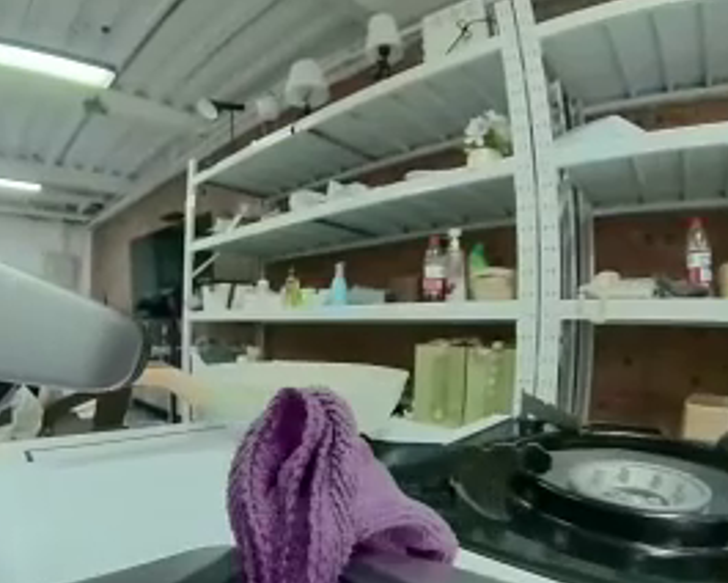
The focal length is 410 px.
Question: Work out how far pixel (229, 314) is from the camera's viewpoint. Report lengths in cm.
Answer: 205.5 cm

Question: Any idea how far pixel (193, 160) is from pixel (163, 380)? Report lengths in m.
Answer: 2.477 m

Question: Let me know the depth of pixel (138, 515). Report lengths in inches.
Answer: 10.2 in

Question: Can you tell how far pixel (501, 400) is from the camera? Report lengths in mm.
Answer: 1227 mm

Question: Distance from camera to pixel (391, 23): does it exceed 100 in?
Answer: no

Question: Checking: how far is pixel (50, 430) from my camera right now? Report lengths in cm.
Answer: 159.1 cm

